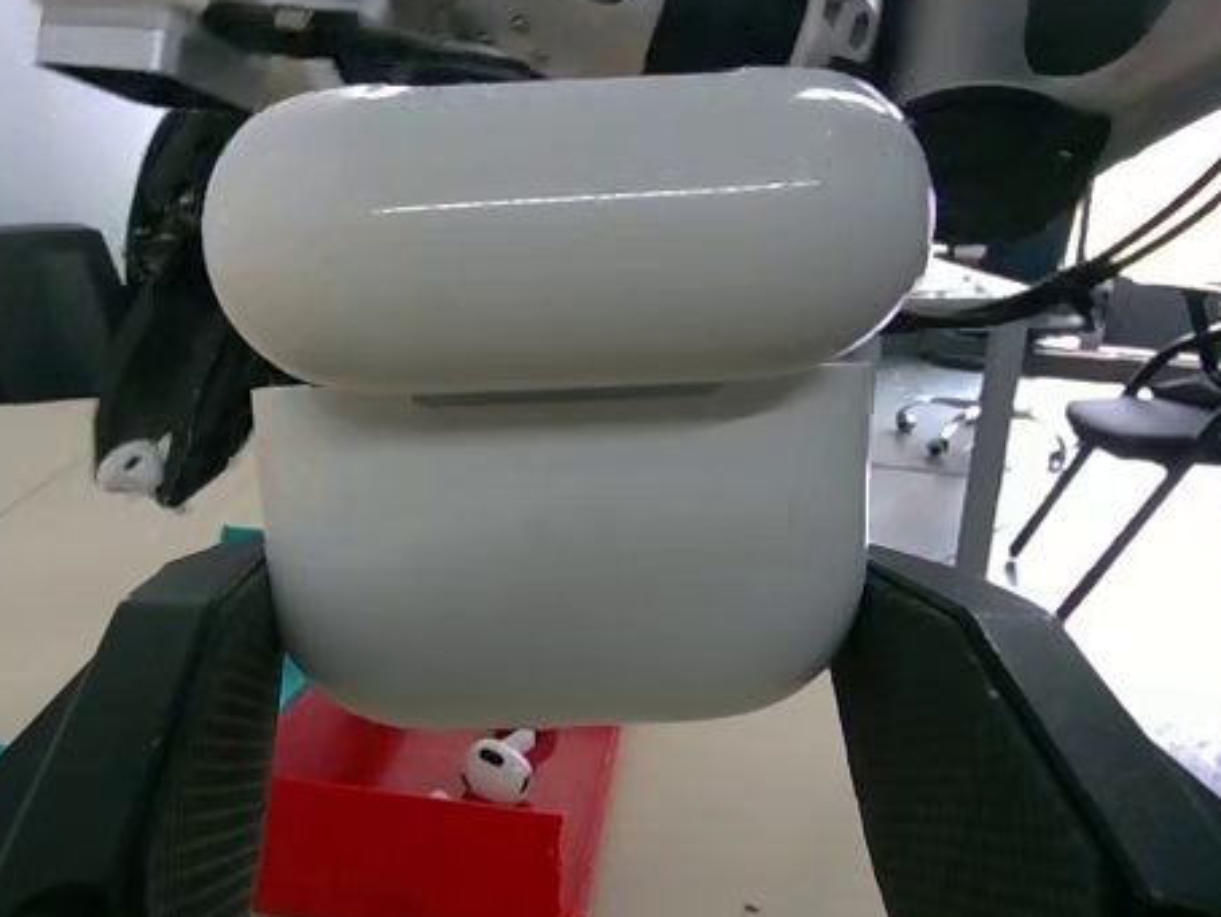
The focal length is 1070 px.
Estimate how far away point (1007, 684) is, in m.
0.069
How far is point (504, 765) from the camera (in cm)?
26.9
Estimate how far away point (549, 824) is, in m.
0.229
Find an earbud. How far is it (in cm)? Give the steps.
Pixel: (496, 767)
Endpoints: (463, 766), (531, 766)
Apparent span = 531 − 463 = 68 px
Physical span ≈ 1.7 cm
Depth = focal length × physical span ÷ apparent span = 1070 × 1.7 ÷ 68 = 26.8 cm
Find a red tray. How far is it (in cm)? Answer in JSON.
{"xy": [383, 883], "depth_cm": 24.9}
